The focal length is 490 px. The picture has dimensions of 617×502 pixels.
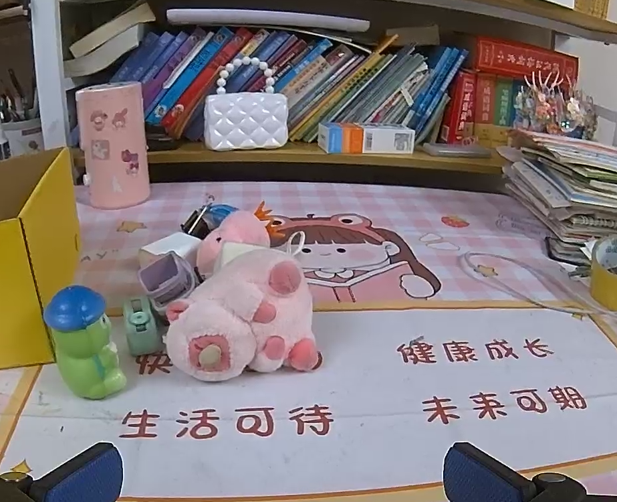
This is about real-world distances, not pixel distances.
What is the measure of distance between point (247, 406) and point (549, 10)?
0.74m

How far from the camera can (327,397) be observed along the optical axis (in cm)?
32.0

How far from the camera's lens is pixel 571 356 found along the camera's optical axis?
0.38 m

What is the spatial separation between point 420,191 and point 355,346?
0.42 meters

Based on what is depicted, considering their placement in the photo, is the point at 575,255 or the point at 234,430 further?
the point at 575,255

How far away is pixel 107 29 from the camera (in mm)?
675

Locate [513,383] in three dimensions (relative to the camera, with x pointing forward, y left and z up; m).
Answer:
(0.342, -0.154, -0.094)

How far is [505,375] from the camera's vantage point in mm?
350

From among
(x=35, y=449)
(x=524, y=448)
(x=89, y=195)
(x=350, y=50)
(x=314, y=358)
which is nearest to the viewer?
(x=35, y=449)

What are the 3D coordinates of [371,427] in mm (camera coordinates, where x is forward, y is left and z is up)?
(298, -40, -109)

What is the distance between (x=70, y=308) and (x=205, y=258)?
0.17 m

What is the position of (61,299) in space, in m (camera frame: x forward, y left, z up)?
(0.283, 0.153, -0.026)

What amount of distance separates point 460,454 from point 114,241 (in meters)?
0.49

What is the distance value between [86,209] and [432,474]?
1.783 ft

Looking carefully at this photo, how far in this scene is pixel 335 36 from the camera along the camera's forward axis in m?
0.75

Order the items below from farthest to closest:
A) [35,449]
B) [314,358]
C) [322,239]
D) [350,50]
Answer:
[350,50], [322,239], [314,358], [35,449]

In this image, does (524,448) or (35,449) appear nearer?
(35,449)

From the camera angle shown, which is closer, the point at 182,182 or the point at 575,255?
the point at 575,255

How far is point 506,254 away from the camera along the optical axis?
21.86 inches

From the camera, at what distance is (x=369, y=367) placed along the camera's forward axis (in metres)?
0.35

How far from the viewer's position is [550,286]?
0.49 metres

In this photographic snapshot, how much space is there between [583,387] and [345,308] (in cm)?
21.2

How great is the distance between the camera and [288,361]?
0.34 metres
